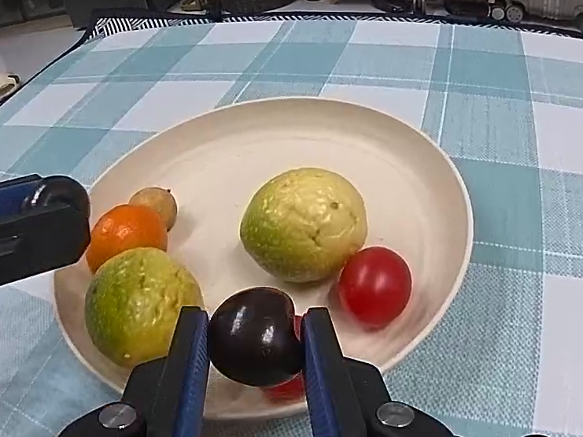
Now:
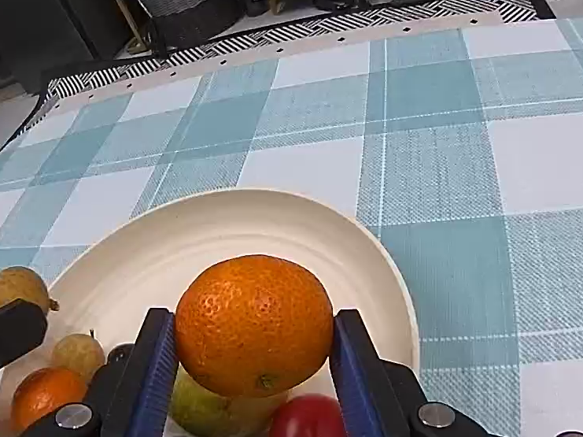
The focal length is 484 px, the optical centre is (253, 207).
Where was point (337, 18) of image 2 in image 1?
[392, 18]
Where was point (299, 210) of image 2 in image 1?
[375, 123]
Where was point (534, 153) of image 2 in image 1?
[568, 131]
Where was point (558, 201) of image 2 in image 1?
out of view
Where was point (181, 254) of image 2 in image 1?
[260, 146]
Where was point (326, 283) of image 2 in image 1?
[390, 183]
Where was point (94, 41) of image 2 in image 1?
out of view
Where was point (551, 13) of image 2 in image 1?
out of view
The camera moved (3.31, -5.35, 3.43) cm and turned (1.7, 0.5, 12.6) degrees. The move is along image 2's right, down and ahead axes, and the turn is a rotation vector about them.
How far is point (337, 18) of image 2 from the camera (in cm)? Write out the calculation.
In image 1: (392, 18)
Lens distortion: too large to triangulate
Estimated depth ≈ 146.8 cm
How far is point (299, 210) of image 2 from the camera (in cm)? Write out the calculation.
In image 1: (375, 123)
Lens distortion: small
Without the rotation = (375, 123) rotated by (-1.7, -0.5, -12.6) degrees = (350, 114)
Parallax in y = 114 - 210 = -96 px
Pixels from centre = 114 - 207 = -93 px
Depth = (focal length × move down - pixels from centre × move ahead) / parallax = (484 × (-5.35) - (-93) × 3.43) / (-96) = (-2589.4 - (-318.99)) / (-96) = -2270.41 / (-96) = 23.7 cm
